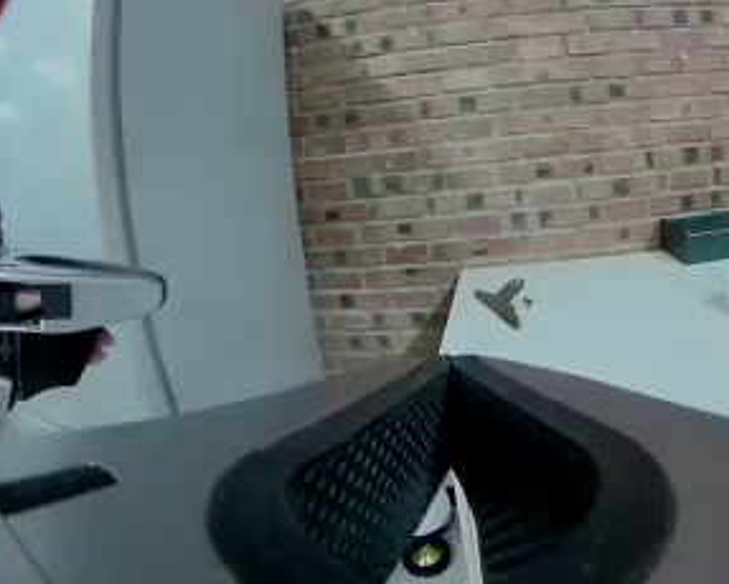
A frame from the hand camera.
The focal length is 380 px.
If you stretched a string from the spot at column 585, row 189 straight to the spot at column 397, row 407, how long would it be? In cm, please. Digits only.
89.0
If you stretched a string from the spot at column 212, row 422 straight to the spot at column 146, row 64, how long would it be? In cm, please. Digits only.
57.6
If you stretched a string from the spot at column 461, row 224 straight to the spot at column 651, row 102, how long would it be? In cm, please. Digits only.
56.1
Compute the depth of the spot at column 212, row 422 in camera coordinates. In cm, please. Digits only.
8.7
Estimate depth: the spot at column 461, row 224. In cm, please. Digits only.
90.3
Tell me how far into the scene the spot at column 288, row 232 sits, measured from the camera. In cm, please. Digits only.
90.5
